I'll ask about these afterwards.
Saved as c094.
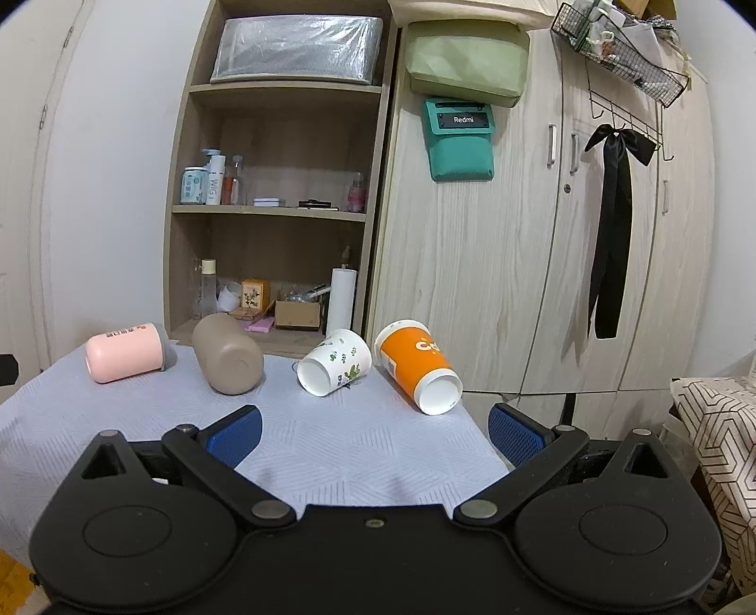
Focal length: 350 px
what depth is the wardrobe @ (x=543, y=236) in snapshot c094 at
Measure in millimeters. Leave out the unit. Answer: 700
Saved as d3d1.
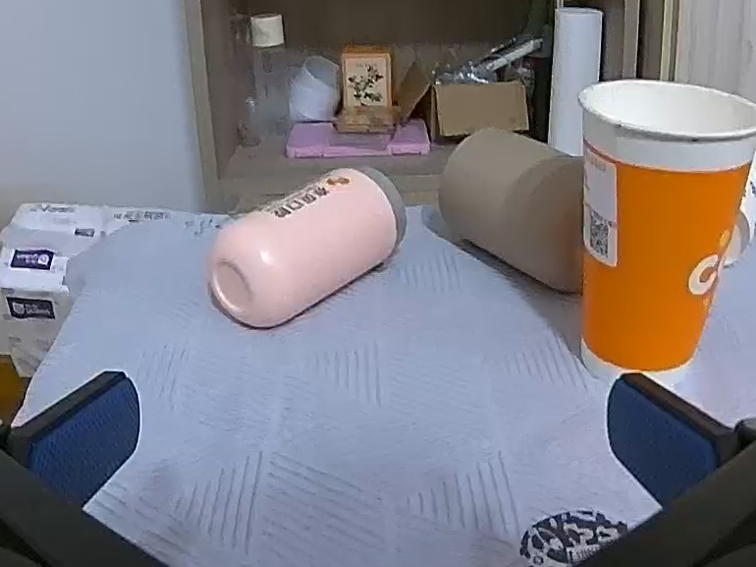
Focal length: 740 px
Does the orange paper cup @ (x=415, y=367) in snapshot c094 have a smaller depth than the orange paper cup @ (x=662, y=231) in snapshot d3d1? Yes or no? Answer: no
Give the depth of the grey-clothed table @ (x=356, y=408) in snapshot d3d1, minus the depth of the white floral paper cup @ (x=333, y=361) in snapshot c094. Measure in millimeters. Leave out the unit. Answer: -86
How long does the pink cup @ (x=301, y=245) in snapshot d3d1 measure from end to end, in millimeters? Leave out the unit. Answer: 124
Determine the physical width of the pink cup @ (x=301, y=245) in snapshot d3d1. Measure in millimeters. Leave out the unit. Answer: 62
